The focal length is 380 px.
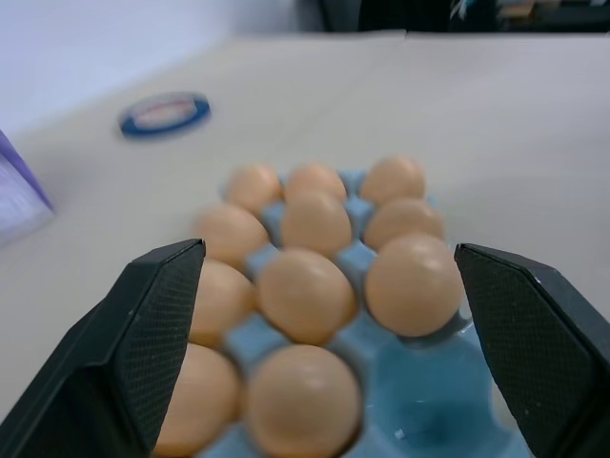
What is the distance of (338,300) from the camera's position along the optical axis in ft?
0.506

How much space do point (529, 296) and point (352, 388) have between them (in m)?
0.077

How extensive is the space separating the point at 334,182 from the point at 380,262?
103 millimetres

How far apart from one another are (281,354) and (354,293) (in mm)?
43

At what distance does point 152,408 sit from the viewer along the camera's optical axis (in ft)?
0.227

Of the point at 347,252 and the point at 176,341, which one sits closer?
the point at 176,341

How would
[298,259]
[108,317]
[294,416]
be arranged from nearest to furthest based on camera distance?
[108,317] → [294,416] → [298,259]

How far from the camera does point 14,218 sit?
307 mm

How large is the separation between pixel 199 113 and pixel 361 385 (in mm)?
423

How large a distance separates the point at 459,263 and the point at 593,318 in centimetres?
4.0

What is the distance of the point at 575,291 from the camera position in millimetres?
69

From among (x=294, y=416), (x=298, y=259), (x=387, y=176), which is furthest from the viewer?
(x=387, y=176)

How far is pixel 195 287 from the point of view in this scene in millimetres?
96

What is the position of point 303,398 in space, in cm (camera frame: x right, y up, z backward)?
(0.0, -5.4, -12.1)

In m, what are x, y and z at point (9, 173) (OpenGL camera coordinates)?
(-0.246, 0.048, -0.309)

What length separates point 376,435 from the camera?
121 millimetres

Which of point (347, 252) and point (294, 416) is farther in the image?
point (347, 252)

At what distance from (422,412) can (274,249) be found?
10.9 centimetres

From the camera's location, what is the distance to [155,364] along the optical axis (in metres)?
0.070

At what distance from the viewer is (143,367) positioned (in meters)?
0.065

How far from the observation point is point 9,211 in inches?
11.98

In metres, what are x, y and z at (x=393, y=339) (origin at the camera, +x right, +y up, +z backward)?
(0.033, -0.041, -0.142)

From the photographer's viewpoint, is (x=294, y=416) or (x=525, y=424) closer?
(x=525, y=424)
